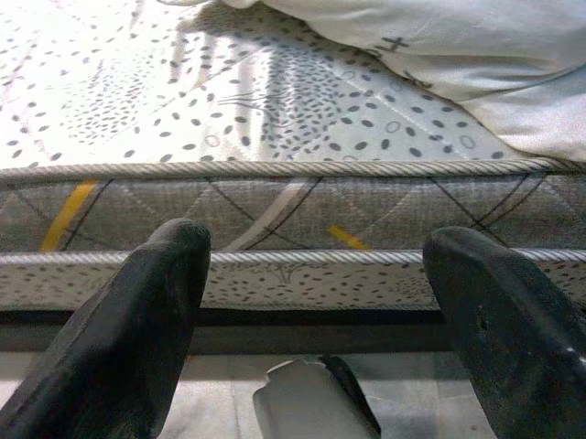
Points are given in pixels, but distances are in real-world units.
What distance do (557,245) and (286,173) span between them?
19.1 cm

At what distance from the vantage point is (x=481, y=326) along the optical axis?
0.075 meters

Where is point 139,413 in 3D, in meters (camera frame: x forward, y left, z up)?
(0.063, 0.027, -0.033)

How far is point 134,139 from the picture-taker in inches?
9.39

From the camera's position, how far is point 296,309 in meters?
0.380

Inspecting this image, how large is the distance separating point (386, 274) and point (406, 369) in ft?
1.059

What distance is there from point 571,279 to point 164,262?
1.062ft

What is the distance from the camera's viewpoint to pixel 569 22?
0.181m

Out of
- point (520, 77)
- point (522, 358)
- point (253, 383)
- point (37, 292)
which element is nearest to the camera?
point (522, 358)

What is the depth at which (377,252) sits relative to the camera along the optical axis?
0.265 m

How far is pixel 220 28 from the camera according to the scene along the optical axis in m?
0.302

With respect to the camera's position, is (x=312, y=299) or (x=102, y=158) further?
(x=312, y=299)

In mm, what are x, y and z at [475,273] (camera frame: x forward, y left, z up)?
(77, -38, -11)

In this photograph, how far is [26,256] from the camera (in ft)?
0.940

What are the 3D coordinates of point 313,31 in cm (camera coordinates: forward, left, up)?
(30.0, -1.5, 15.4)

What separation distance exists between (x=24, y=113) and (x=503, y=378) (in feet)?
1.020

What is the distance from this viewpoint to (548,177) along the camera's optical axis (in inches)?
8.66

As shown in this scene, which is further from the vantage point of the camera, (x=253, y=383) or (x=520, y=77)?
(x=253, y=383)

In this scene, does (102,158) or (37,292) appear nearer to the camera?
(102,158)

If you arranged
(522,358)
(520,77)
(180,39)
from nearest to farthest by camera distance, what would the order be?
(522,358) < (520,77) < (180,39)

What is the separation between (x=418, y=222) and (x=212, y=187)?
136 mm

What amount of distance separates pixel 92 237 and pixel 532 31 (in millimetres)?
300

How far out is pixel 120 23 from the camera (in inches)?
12.00
